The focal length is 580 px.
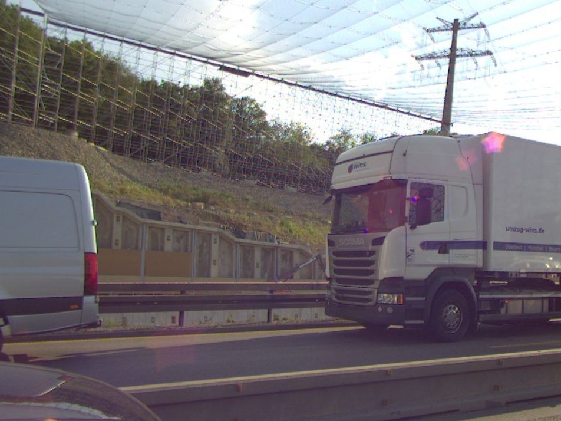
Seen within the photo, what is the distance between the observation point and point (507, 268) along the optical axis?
1151 centimetres

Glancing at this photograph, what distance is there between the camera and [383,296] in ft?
34.4

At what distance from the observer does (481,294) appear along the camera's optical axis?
36.9 feet

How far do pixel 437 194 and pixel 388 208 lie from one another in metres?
1.92

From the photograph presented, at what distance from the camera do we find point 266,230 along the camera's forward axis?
212ft

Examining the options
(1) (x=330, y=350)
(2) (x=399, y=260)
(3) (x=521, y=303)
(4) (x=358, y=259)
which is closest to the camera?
(1) (x=330, y=350)

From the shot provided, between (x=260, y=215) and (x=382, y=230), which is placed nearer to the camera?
(x=382, y=230)

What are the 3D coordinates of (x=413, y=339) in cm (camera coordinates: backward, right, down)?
(-1006, 236, 220)

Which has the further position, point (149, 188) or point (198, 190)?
point (198, 190)

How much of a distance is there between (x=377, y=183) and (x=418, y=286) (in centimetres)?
298

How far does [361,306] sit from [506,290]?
3.25 metres

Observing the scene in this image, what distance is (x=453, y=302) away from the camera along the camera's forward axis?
35.5 ft

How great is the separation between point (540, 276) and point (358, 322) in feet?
18.5

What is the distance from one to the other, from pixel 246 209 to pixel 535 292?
6325 centimetres

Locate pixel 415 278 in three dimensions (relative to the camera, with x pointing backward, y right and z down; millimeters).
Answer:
(-10499, 2482, 1203)

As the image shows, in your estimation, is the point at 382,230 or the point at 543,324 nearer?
the point at 382,230

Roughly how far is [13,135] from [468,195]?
6284 centimetres

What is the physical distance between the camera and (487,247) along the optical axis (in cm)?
1123

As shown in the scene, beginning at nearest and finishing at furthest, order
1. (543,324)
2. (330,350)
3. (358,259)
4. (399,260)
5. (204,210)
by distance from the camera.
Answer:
1. (330,350)
2. (399,260)
3. (358,259)
4. (543,324)
5. (204,210)

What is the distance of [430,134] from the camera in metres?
10.9

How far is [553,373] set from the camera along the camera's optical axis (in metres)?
6.48

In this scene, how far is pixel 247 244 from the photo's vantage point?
6251cm

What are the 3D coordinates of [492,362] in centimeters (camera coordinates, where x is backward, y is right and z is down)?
(-589, 223, 154)
